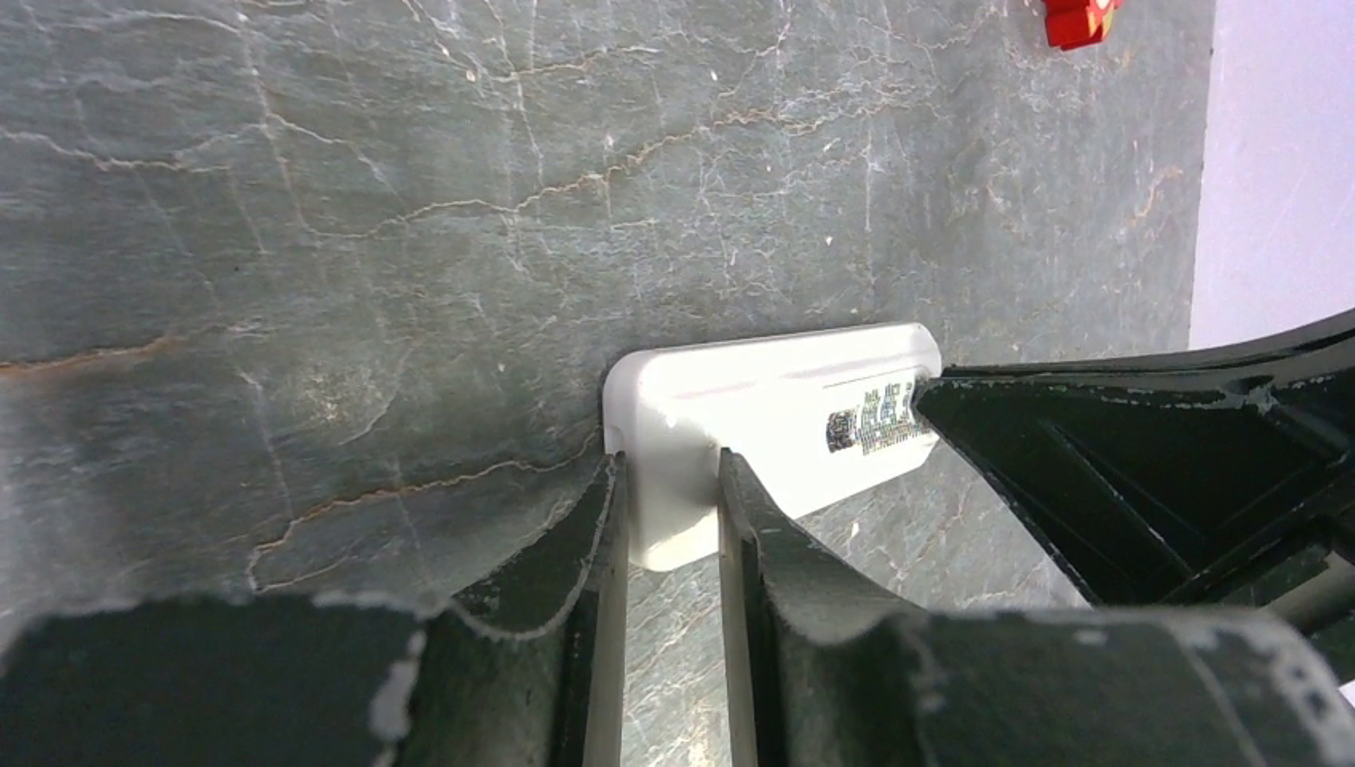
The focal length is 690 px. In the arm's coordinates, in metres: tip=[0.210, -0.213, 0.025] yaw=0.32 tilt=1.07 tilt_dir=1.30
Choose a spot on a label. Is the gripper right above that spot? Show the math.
Label: at (873, 424)
Where the gripper would land: (676, 474)
Error right in the image ~ 0.068 m
Error up in the image ~ 0.006 m
Image right, in the arm's axes = (cos(yaw), sin(yaw)) = (cos(0.32), sin(0.32)) = (0.949, 0.315)
Image up, in the arm's axes = (-sin(yaw), cos(yaw)) = (-0.315, 0.949)
Move = error right * image right + error up * image up = 0.068 * (0.949, 0.315) + 0.006 * (-0.315, 0.949) = (0.063, 0.027) m
New position = tip + move = (0.210, -0.213) + (0.063, 0.027) = (0.273, -0.186) m
Length of the move = sqrt(0.063**2 + 0.027**2) = 0.069 m
Lined up (within 0.02 m)? 0.069 >= 0.02, so no
